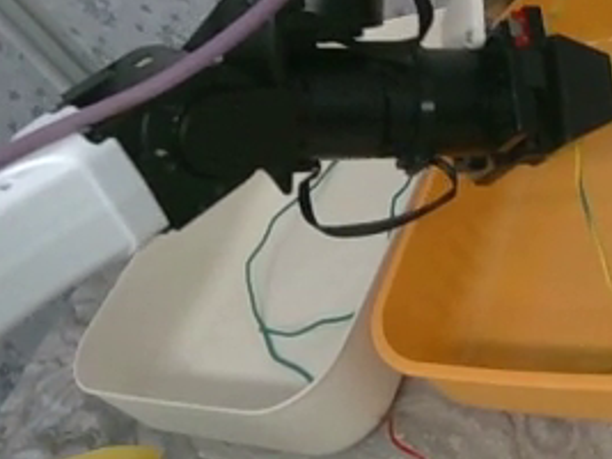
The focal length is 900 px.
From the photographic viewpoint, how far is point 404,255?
1.829 feet

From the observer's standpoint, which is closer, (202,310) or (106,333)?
(106,333)

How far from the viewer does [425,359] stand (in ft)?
1.786

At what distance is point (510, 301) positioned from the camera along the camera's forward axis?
0.573 meters

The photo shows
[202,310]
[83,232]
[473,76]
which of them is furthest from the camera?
[202,310]

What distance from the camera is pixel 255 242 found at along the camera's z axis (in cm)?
78.4

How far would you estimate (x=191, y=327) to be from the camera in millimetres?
754

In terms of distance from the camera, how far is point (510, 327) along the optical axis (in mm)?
560

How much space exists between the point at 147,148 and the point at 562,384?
22.5cm

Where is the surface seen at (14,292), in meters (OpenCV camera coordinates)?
(-0.110, 0.023, 0.363)

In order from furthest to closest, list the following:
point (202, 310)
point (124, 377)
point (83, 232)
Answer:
1. point (202, 310)
2. point (124, 377)
3. point (83, 232)

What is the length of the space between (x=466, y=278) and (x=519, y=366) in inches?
2.95

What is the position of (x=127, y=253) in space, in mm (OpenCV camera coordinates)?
(-71, 9, 381)

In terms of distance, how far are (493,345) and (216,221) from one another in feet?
1.014

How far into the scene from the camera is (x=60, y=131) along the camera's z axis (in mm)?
367

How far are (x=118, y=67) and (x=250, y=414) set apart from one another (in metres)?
0.231

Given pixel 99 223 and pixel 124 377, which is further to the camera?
pixel 124 377

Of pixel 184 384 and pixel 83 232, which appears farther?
pixel 184 384

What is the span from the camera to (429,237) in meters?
0.576

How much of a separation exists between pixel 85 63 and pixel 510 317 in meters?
0.618

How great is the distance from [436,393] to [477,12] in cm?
24.7

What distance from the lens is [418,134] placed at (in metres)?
0.424

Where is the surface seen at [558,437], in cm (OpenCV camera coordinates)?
(14.1, 11.6, 49.9)
